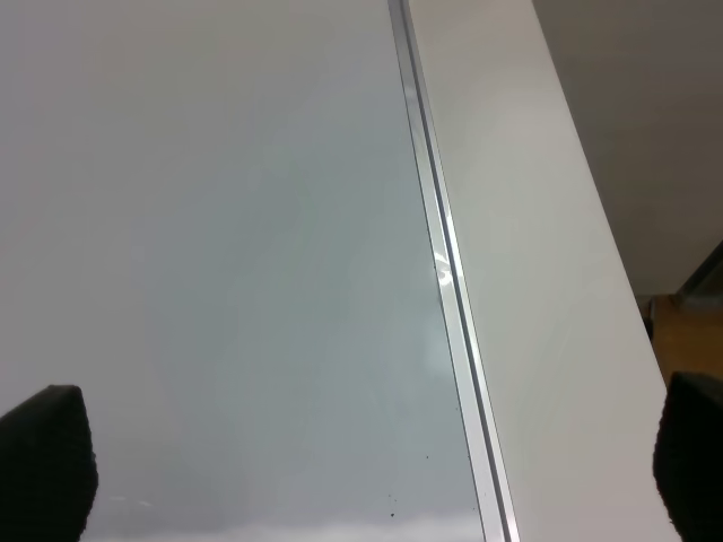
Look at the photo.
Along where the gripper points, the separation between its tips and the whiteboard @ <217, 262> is 29 cm.
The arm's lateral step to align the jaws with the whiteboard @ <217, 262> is 9 cm to the left.
